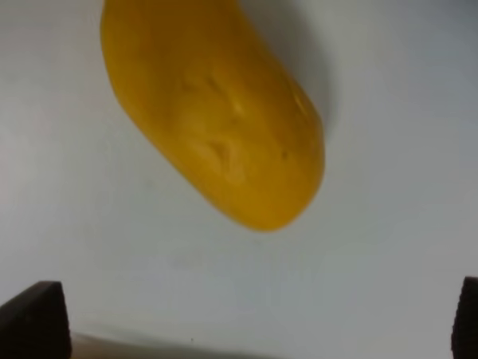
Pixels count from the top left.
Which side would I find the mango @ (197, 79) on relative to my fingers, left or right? I'd say left.
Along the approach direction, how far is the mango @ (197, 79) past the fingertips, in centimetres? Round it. 6 centimetres.
